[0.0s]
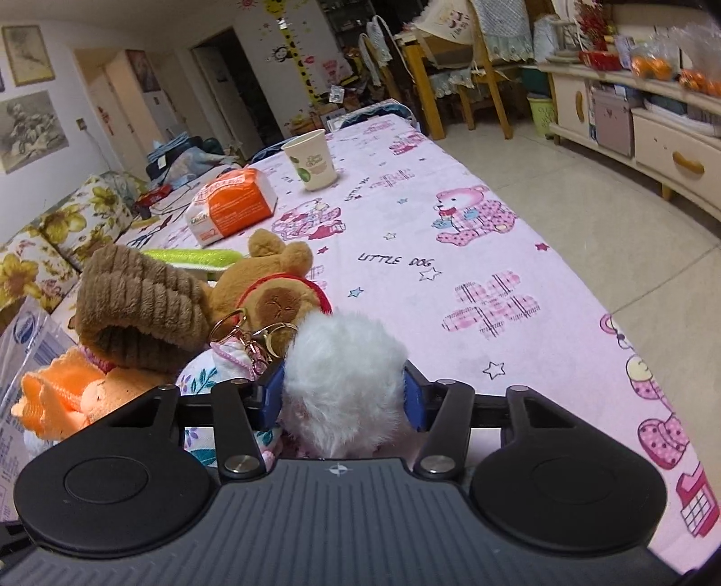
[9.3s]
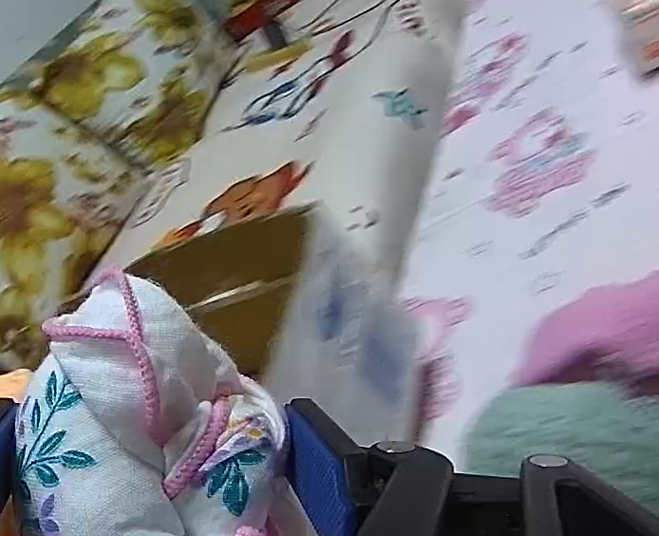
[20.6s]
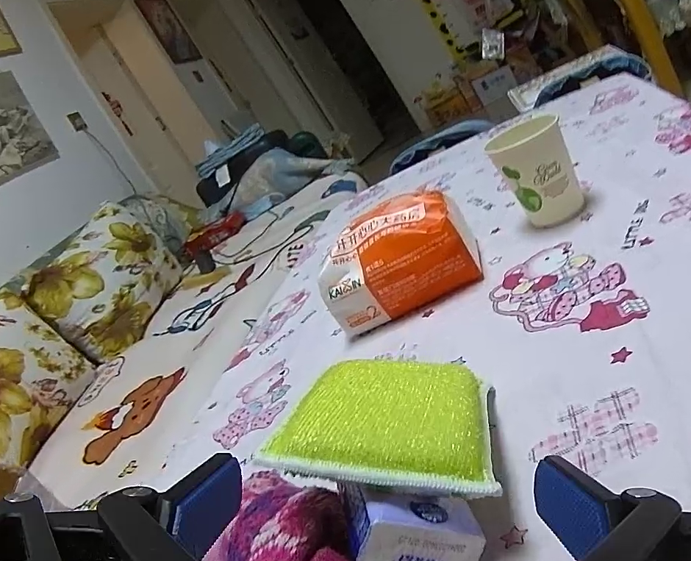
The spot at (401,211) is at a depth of 42 cm.
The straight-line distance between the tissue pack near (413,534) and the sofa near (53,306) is 134 cm.
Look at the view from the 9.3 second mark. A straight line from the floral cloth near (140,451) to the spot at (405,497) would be 5 cm long.
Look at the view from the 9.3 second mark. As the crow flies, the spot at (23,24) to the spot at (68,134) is 57 cm.
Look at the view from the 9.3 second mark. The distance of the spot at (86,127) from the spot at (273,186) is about 55 cm.
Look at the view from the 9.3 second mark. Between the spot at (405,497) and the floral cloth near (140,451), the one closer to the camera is the spot at (405,497).
